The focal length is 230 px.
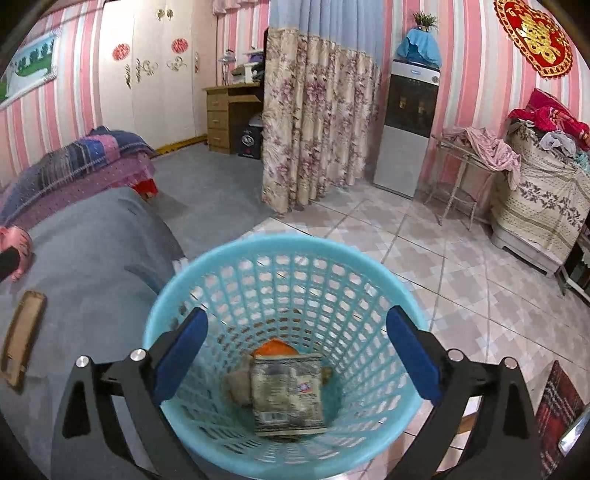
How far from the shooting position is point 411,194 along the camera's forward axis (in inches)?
60.41

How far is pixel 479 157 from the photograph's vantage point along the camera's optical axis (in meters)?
0.871

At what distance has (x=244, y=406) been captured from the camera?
0.898 feet

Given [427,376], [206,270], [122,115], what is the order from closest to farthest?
[427,376] → [206,270] → [122,115]

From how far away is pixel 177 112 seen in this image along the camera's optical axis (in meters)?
2.168

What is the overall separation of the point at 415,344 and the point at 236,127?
2.371 metres

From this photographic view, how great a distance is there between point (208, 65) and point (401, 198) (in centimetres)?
281.4

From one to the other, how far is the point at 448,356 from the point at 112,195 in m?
0.538

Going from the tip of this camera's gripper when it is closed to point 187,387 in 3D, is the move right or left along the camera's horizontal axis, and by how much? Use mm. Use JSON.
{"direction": "left", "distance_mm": 107}

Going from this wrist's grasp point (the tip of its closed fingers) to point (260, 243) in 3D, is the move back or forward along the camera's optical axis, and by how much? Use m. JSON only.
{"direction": "forward", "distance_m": 0.136}

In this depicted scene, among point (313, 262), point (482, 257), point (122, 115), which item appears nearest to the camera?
point (313, 262)

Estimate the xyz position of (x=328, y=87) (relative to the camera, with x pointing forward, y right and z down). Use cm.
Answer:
(94.0, 16.6, -77.6)

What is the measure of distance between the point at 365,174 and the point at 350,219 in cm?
74.1

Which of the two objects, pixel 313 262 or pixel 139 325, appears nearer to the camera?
pixel 139 325

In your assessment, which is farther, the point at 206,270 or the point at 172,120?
the point at 172,120

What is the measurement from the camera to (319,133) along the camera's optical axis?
3.505 feet

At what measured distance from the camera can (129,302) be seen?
187 mm

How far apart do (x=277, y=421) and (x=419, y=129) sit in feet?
5.642

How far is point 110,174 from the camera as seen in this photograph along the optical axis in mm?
874

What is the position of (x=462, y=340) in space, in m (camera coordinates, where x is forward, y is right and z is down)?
(0.645, 0.652, 0.383)

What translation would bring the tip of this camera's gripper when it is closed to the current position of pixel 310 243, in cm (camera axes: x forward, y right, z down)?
(13.8, 1.7, -3.5)

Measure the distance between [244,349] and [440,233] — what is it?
135.6 centimetres

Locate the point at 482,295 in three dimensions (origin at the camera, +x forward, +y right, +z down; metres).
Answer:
(0.818, 0.927, 0.264)

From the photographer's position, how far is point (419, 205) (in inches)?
59.07

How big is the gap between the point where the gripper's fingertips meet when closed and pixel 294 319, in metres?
0.225

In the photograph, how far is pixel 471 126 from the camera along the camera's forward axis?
1.205 metres

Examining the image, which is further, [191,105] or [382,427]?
[191,105]
